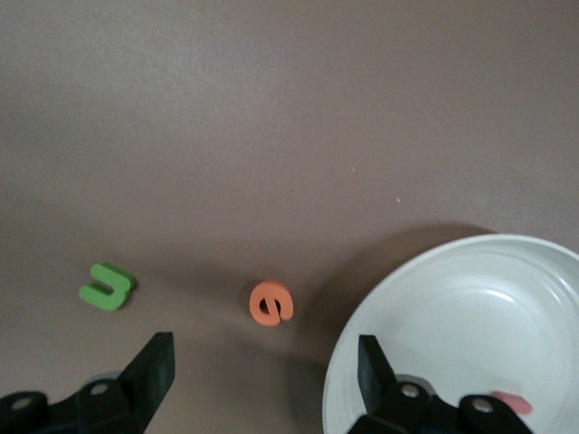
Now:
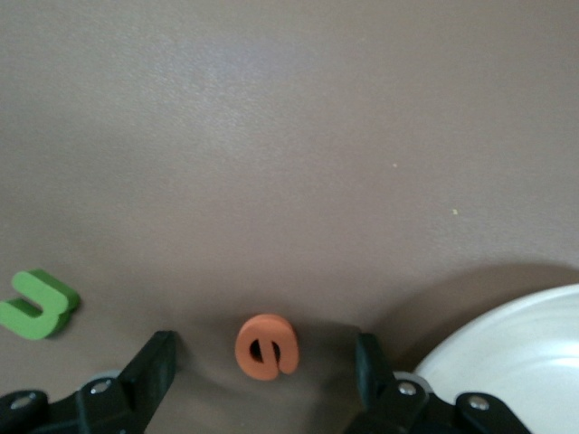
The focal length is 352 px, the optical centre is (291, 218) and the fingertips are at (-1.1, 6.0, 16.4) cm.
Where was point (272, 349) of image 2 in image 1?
[274, 304]
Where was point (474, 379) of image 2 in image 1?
[402, 310]
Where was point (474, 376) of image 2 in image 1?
[402, 308]
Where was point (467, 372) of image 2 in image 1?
[397, 306]
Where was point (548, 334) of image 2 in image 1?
[453, 273]
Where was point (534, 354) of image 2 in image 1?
[444, 287]
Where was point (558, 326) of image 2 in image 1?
[460, 267]
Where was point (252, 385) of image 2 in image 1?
[262, 329]
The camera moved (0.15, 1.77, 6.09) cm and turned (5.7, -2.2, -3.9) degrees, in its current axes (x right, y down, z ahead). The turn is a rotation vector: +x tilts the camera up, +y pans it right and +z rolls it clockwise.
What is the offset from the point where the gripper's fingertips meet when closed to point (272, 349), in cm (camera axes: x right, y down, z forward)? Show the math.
Match in image 1: (274, 304)
Lens distortion: small
Without the rotation = (274, 304) rotated by (-5.7, 2.2, 3.9) degrees = (280, 341)
Parallax in x = 280 − 272 = 8 px, too small to triangulate
Depth ≈ 14.3 cm
Right of the camera = (x − centre x) × depth / focal length = (272 − 291) × 14.3 / 352 = -0.8 cm
Down from the camera = (y − centre y) × depth / focal length = (349 − 218) × 14.3 / 352 = 5.3 cm
From the fingertips = (right, down, depth) − fingertips = (-0.8, 5.3, 14.3) − (-1.1, 6.0, 16.4) = (0.3, -0.7, -2.1) cm
Between the fingers? yes
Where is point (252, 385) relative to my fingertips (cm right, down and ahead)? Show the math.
Match in image 1: (262, 329)
Lens distortion: small
Without the rotation = (262, 329) rotated by (-5.7, 2.2, 3.9) degrees = (266, 367)
Parallax in y = 367 − 385 = -18 px
Pixels from centre = 367 − 218 = 149 px
Depth = (focal length × move down − pixels from centre × move ahead) / parallax = (352 × 1.77 − 149 × 6.09) / (-18) = (623.04 − 907.41) / (-18) = -284.37 / (-18) = 15.8 cm
Right of the camera = (x − centre x) × depth / focal length = (252 − 291) × 15.8 / 352 = -1.8 cm
Down from the camera = (y − centre y) × depth / focal length = (385 − 218) × 15.8 / 352 = 7.5 cm
From the fingertips = (right, down, depth) − fingertips = (-1.8, 7.5, 15.8) − (-1.1, 6.0, 16.4) = (-0.7, 1.5, -0.6) cm
Between the fingers? maybe
